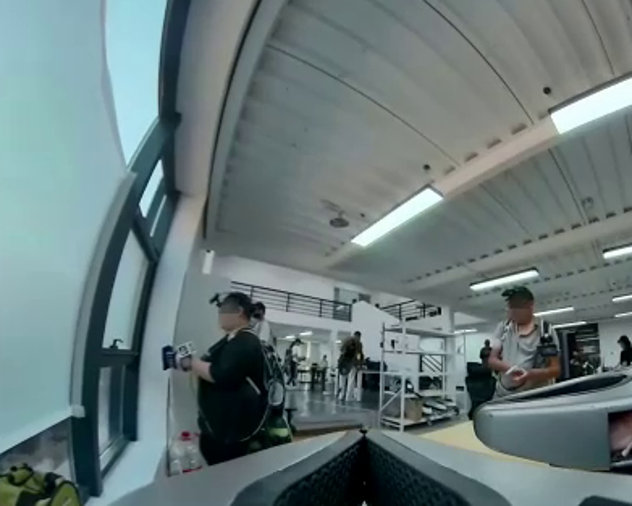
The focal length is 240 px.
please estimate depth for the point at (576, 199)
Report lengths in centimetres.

The point at (576, 199) sits about 183 centimetres away.

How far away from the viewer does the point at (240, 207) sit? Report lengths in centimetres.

The point at (240, 207) sits about 307 centimetres away.

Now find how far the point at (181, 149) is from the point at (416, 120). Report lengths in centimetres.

Roughly 178 centimetres in a straight line.

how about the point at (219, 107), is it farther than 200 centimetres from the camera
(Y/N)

N

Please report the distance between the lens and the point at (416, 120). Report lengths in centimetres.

172 centimetres.

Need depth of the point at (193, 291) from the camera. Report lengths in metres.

The camera is 2.11 metres from the point at (193, 291).

